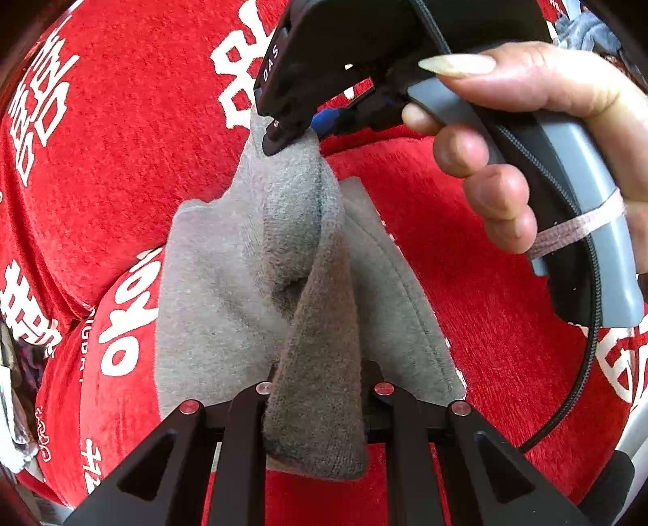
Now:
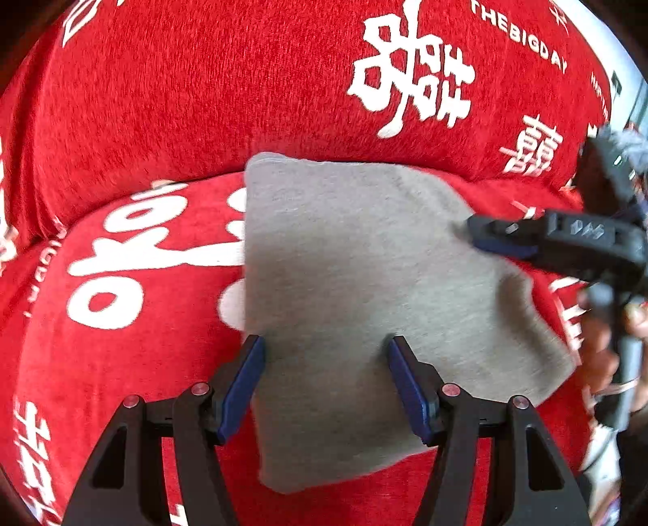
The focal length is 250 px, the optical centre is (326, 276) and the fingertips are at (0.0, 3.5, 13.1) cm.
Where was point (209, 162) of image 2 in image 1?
[164, 228]
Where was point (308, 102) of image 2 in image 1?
[203, 153]
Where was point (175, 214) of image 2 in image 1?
[153, 278]
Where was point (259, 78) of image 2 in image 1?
[158, 155]
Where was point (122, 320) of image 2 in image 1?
[130, 367]
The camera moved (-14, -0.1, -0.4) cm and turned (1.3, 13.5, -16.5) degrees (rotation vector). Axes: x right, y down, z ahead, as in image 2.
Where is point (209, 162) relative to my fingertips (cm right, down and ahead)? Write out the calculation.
In image 1: (164, 228)
Lens distortion: too large to triangulate
Depth by eye ≈ 26.5 cm
Right of the camera ≈ -14.6 cm
Down from the camera ≈ -14.3 cm
Offset = (right, down, depth) − fingertips = (-14.6, -14.3, 26.5) − (0.0, 3.5, 13.1) = (-14.6, -17.8, 13.4) cm
Is that point where the fingertips would close? no
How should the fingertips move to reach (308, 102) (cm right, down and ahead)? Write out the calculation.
In image 1: (203, 153)
Lens distortion: too large to triangulate
Depth by eye ≈ 22.6 cm
Right of the camera ≈ -1.9 cm
Down from the camera ≈ -19.0 cm
Offset = (right, down, depth) − fingertips = (-1.9, -19.0, 22.6) − (0.0, 3.5, 13.1) = (-1.9, -22.5, 9.5) cm
Is that point where the fingertips would close? no
